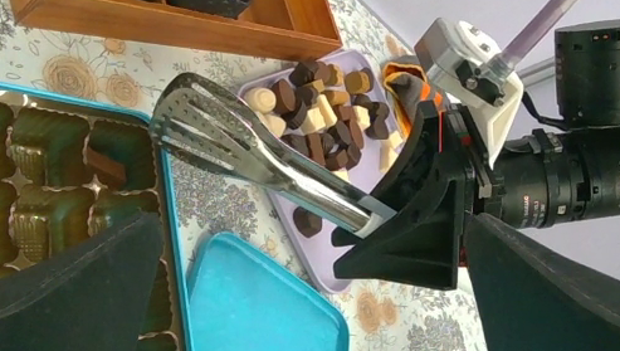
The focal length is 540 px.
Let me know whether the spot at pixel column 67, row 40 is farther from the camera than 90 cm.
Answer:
No.
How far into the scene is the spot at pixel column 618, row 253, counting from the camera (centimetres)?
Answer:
83.7
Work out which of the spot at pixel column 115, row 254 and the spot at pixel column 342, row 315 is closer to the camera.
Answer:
spot at pixel column 115, row 254
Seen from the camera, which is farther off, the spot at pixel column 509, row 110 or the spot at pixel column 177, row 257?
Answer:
spot at pixel column 177, row 257
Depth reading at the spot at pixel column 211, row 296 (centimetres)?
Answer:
40.8
